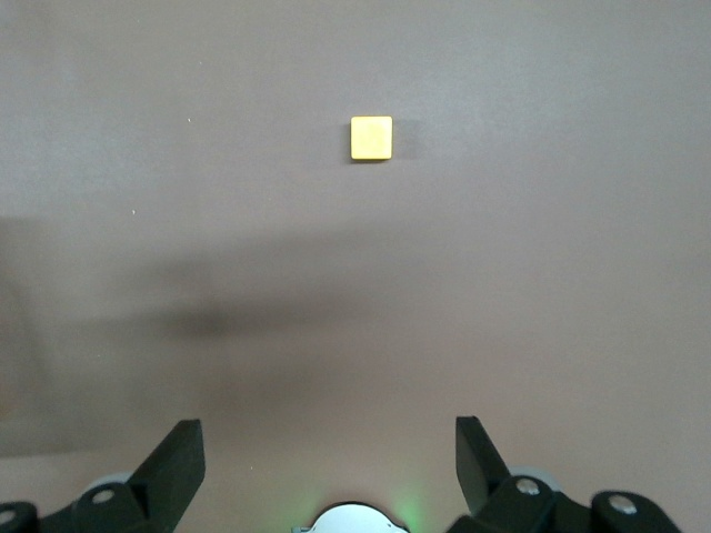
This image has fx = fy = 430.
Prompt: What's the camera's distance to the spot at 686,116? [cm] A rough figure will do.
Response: 55

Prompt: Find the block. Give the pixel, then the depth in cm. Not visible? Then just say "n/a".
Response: 371,139, 53 centimeters

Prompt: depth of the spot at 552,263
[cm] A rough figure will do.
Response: 60

